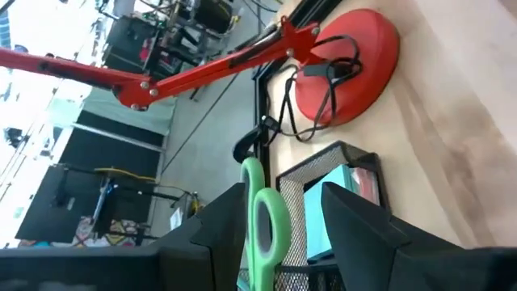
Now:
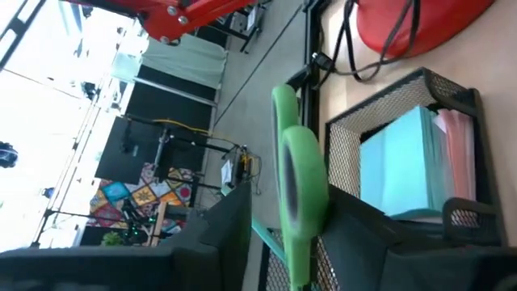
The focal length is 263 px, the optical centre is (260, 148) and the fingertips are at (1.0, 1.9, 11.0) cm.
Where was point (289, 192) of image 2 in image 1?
[259, 235]
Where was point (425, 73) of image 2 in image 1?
[341, 145]
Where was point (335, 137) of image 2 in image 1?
[284, 187]
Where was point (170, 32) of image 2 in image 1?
[141, 101]
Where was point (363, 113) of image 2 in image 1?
[304, 169]
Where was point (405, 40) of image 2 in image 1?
[329, 115]
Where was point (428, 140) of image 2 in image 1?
[349, 188]
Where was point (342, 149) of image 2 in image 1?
[290, 197]
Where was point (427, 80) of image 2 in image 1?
[343, 150]
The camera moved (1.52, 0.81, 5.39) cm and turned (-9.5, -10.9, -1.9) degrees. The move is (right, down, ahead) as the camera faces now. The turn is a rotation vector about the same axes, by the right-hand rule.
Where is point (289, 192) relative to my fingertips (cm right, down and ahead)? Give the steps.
Same point in image 1: (259, 235)
Lens distortion: small
With the camera's turn undone = (259, 235) rotated by (9.5, 10.9, 1.9) degrees = (307, 190)
Shift in x = 307 - 289 = 18 px
Pixels from centre = 307 - 260 = 47 px
Depth = (focal length · move right - pixels from centre · move ahead) / shift = (263 · 1.52 - 47 · 5.39) / 18 = (399.76 - 253.33) / 18 = 146.43 / 18 = 8.1 cm
Right of the camera = (x - centre x) · depth / focal length = (289 - 260) · 8.1 / 263 = 0.9 cm
Down from the camera = (y - centre y) · depth / focal length = (192 - 148) · 8.1 / 263 = 1.4 cm
From the fingertips = (right, down, depth) - fingertips = (0.9, 1.4, 8.1) - (1.0, 1.9, 11.0) = (-0.1, -0.5, -2.9) cm
Between the fingers? maybe
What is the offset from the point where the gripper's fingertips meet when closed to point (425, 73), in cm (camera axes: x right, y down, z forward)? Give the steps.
Same point in image 1: (341, 145)
Lens distortion: small
With the camera's turn undone = (341, 145) rotated by (9.5, 10.9, 1.9) degrees = (403, 103)
Shift in y = 103 - 73 = 30 px
Pixels from centre = 103 - 148 = -45 px
Depth = (focal length · move down - pixels from centre · move ahead) / shift = (263 · 0.81 - (-45) · 5.39) / 30 = (213.03 - (-242.55)) / 30 = 455.58 / 30 = 15.2 cm
Right of the camera = (x - centre x) · depth / focal length = (425 - 260) · 15.2 / 263 = 9.5 cm
Down from the camera = (y - centre y) · depth / focal length = (73 - 148) · 15.2 / 263 = -4.3 cm
From the fingertips = (right, down, depth) - fingertips = (9.5, -4.3, 15.2) - (1.0, 1.9, 11.0) = (8.5, -6.2, 4.2) cm
Between the fingers? no
